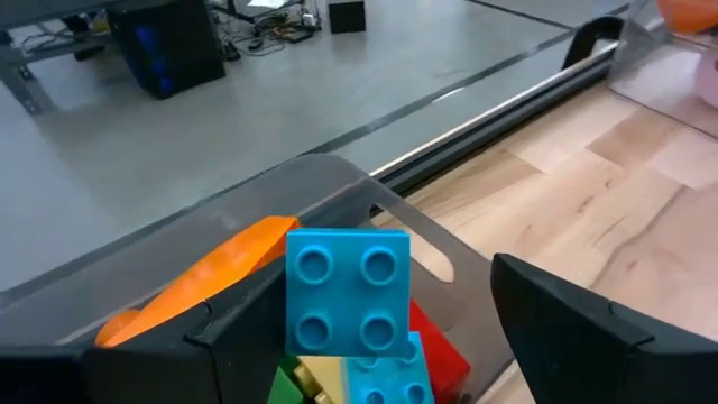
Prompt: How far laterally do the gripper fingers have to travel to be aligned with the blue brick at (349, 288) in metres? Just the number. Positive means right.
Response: -0.013

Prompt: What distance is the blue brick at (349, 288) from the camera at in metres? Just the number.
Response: 0.091

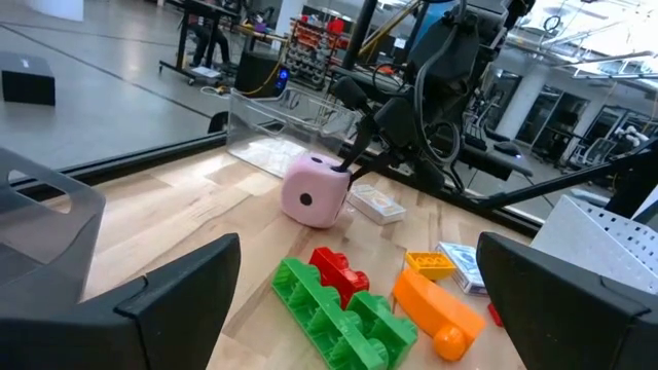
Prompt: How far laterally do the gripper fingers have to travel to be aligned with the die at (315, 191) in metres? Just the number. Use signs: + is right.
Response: -0.033

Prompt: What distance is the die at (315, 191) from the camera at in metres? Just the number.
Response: 0.428

